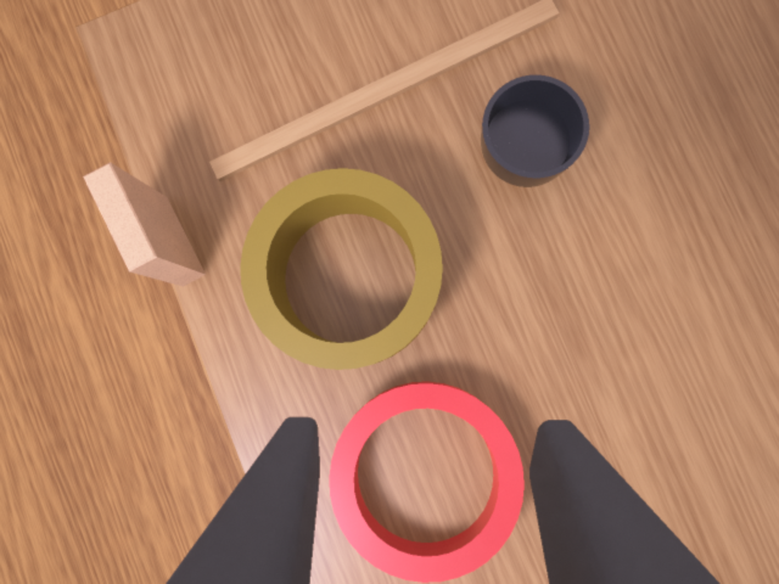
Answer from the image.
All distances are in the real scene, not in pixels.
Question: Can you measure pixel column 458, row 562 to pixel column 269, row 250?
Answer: About 18.8 cm

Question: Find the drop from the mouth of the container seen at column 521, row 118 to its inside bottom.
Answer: About 2.4 cm

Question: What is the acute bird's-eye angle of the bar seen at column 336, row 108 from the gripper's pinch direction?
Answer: About 27 degrees

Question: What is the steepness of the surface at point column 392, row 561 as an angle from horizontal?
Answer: About 0 degrees

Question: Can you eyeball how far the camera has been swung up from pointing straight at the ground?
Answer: About 6 degrees

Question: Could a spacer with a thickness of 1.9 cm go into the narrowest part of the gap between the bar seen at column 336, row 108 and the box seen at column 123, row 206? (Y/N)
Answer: Y

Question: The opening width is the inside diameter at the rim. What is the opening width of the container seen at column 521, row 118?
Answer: About 5.1 cm

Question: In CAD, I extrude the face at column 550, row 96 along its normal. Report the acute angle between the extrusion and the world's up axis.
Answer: About 85 degrees

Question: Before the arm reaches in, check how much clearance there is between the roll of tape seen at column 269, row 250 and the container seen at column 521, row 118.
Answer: About 5.0 cm

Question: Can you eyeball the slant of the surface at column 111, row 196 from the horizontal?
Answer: About 0 degrees

